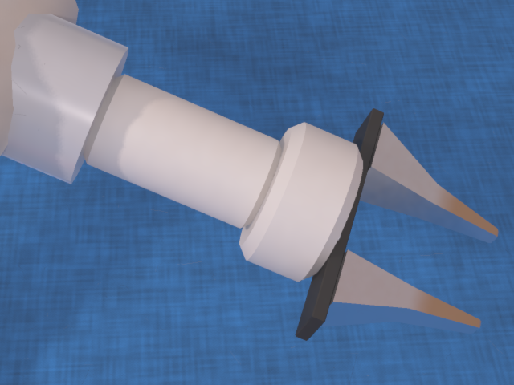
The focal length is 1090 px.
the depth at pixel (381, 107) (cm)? 105.7 centimeters
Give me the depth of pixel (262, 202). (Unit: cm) 46.5 centimeters
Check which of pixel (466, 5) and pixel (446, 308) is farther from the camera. pixel (466, 5)
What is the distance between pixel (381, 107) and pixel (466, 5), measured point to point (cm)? 20.9 centimeters
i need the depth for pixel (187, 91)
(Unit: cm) 106.5 centimeters
